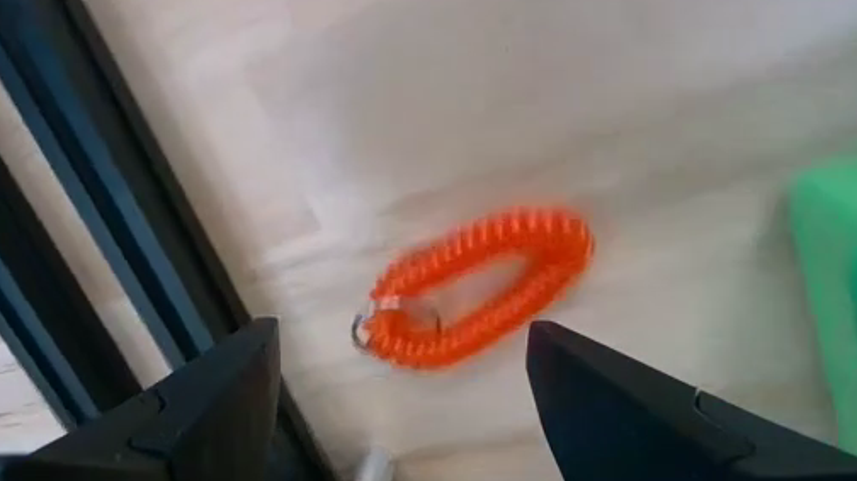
How much should the claw move across and up or down to aim at the black frame rail near 16,226? Answer in a sentence. -> Translate 116 mm left and 6 mm up.
How much more must the gripper move forward for its fingers to be level with the black frame rail near 16,226? Tell me briefly. -> 68 mm.
